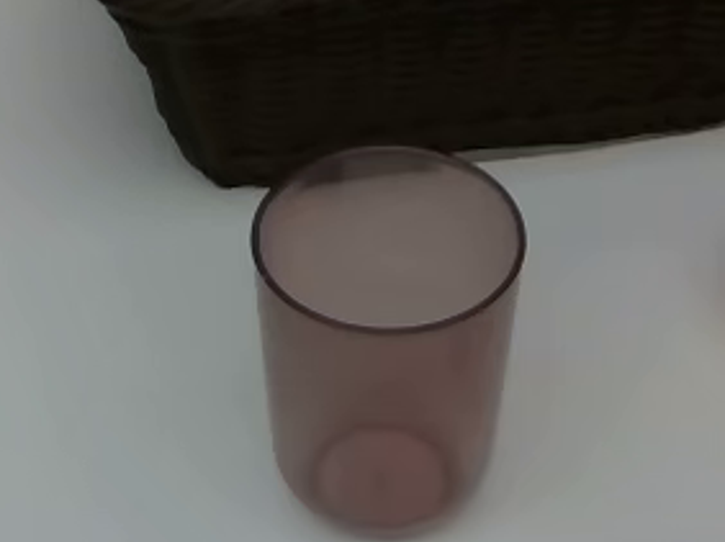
(1) Range to the pinkish cup at (389, 337)?
Options: 38 cm | 23 cm | 104 cm | 63 cm
Solution: 38 cm
(2) Next: the surface at (286, 499) or the surface at (389, 350), which is closer to the camera?
Options: the surface at (389, 350) | the surface at (286, 499)
Solution: the surface at (389, 350)
(3) Out of the surface at (572, 8) and the surface at (44, 78), which one is the farther away?
Options: the surface at (44, 78) | the surface at (572, 8)
Solution: the surface at (44, 78)
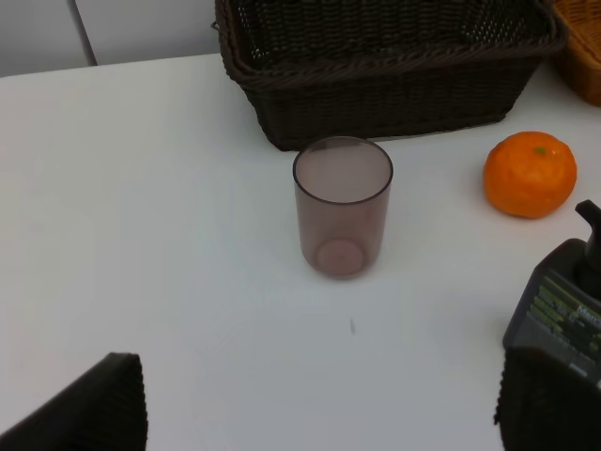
(4) Range to the pinkish cup at (343, 209)?
Options: 71 cm | 38 cm | 133 cm | 20 cm
Solution: 38 cm
(5) Next: the surface at (318, 361) or the surface at (405, 116), which is closer to the camera?
Options: the surface at (318, 361) | the surface at (405, 116)
Solution: the surface at (318, 361)
(6) Out of the surface at (134, 407) and the surface at (559, 145), which one is the farther away?
Options: the surface at (559, 145) | the surface at (134, 407)
Solution: the surface at (559, 145)
